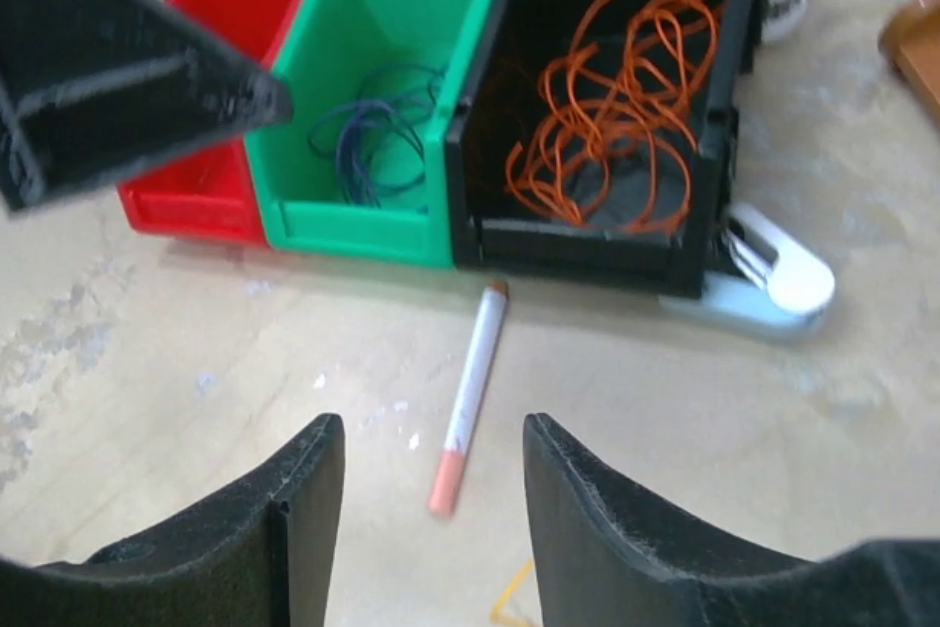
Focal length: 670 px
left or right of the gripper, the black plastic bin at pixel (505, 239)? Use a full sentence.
The lateral correction needed for the black plastic bin at pixel (505, 239) is to the right.
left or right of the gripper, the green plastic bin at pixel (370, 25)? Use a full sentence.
The lateral correction needed for the green plastic bin at pixel (370, 25) is to the left.
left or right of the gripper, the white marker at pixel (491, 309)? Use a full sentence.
The lateral correction needed for the white marker at pixel (491, 309) is to the right.
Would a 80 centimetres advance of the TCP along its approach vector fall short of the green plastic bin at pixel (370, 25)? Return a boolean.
false
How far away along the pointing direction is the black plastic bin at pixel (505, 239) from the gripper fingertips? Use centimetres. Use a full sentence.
The gripper's remaining advance to be level with the black plastic bin at pixel (505, 239) is 16.4 centimetres.
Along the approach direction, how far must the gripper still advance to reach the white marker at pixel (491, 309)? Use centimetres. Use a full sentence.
The forward offset of the white marker at pixel (491, 309) from the gripper's fingertips along the gripper's axis is 15.5 centimetres.
